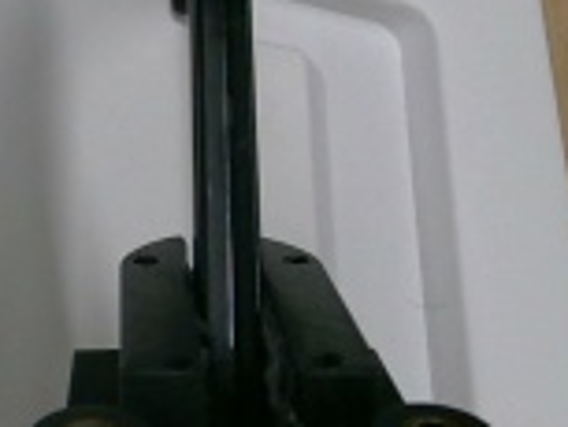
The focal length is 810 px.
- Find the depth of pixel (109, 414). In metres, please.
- 0.072 m
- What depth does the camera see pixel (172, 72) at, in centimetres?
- 25.0 cm
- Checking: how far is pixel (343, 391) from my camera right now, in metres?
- 0.079 m
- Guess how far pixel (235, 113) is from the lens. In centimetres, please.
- 9.6 cm
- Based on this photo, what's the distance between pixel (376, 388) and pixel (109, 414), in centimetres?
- 2.6 cm
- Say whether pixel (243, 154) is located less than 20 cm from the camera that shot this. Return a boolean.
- true
